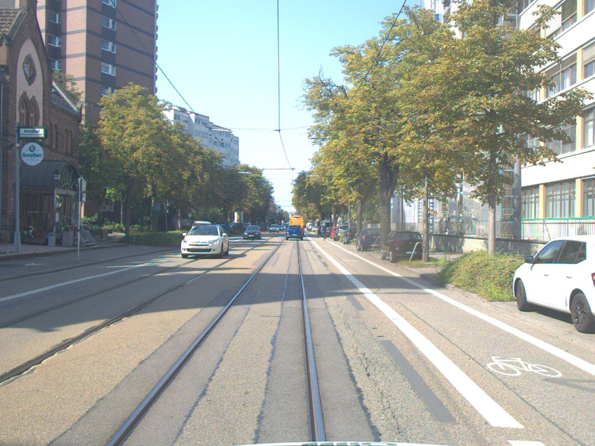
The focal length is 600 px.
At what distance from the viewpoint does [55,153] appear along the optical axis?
37.3 meters

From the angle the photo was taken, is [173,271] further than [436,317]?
Yes

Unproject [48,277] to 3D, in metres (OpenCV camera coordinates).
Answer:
(-7.63, 1.60, 18.67)

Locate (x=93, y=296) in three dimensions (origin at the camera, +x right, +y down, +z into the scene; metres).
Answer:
(-4.33, 1.48, 12.89)

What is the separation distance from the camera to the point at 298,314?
1044 cm

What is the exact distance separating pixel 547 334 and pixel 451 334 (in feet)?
5.55

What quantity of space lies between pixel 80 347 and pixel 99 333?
81 cm

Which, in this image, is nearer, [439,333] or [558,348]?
[558,348]

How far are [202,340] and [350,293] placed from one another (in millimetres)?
6142

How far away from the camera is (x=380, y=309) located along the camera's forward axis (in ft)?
36.2

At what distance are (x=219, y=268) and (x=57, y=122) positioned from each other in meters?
21.4

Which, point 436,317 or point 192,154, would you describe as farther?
point 192,154

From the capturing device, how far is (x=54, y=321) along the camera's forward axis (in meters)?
9.60

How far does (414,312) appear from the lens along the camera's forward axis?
11076 mm

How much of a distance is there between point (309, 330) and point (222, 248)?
19.5 metres

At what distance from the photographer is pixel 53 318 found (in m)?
9.85

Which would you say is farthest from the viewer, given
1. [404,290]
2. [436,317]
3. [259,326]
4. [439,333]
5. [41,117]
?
[41,117]

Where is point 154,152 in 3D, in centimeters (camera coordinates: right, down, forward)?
(-937, -445, 3982)

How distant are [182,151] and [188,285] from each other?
28.7 m

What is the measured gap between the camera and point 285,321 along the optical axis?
9748 millimetres

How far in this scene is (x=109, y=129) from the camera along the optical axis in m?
42.5

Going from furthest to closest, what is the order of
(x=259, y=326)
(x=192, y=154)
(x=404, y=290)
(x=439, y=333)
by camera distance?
(x=192, y=154) → (x=404, y=290) → (x=259, y=326) → (x=439, y=333)

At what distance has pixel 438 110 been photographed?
16467mm
